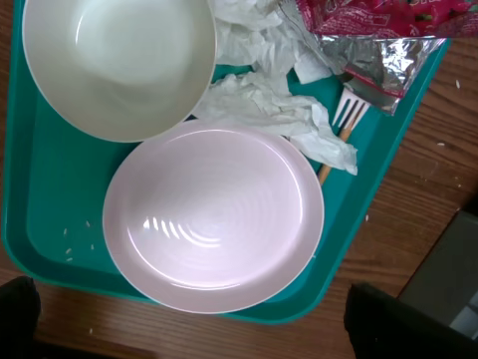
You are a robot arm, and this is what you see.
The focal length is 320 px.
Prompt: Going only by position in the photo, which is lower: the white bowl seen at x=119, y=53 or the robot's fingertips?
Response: the robot's fingertips

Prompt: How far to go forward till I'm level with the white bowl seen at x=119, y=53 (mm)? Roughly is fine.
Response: 184 mm

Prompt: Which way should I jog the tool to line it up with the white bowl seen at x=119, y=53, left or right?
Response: left

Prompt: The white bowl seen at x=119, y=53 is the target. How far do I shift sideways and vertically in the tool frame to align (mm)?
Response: left by 53 mm; up by 52 mm

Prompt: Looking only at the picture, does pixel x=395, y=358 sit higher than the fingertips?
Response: no

